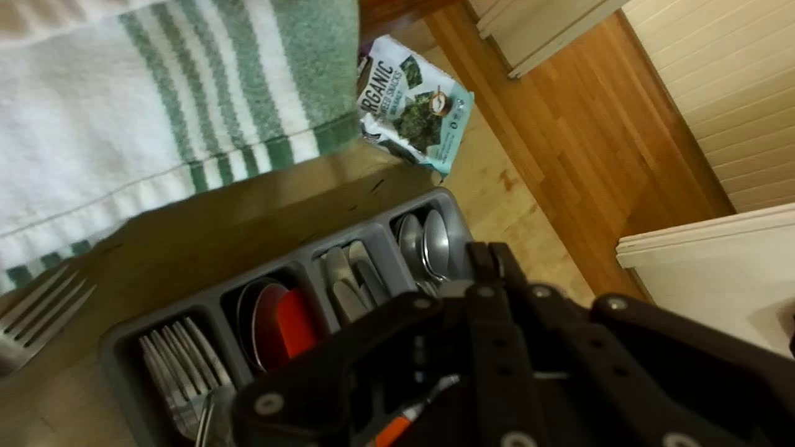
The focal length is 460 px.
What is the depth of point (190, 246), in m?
0.31
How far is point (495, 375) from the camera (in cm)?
8.7
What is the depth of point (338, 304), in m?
0.32
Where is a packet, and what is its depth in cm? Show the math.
Position in the image: (417, 105)
Edge pixels: (386, 149), (432, 64)
Span in the image = √((432 - 386)² + (149 - 64)²) = 97 px
Real span ≈ 8.4 cm
Distance from the camera = focal length · real span / span in the image = 460 · 8.4 / 97 = 39.8 cm
